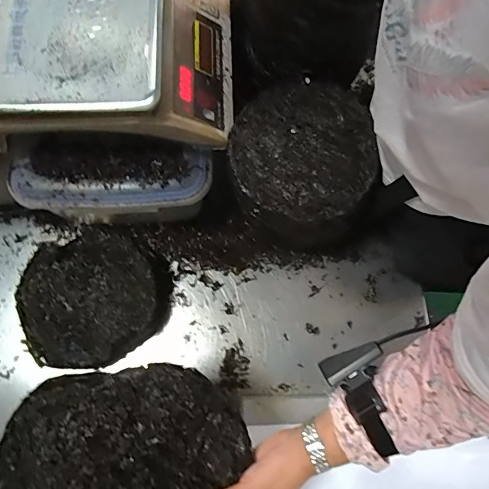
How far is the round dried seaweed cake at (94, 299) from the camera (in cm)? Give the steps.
Edges: (15, 299), (170, 300)
Actual size ≈ 25.8 cm
Size in pixels = sqrt((170 - 15)^2 + (300 - 299)^2) = 155 px
Focal length ≈ 410 px
Distance = focal length * actual size / size in pixels = 410 * 25.8 / 155 = 68.2 cm
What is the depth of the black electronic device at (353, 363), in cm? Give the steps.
Edges: (323, 376), (377, 344)
Actual size ≈ 7.1 cm
Size in pixels = sqrt((377 - 323)^2 + (376 - 344)^2) = 63 px
Distance = focal length * actual size / size in pixels = 410 * 7.1 / 63 = 46.2 cm
